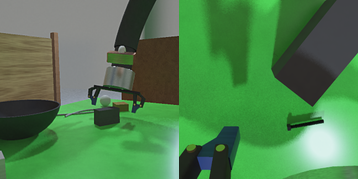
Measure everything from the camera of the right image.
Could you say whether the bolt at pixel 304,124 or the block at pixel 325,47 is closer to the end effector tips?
the bolt

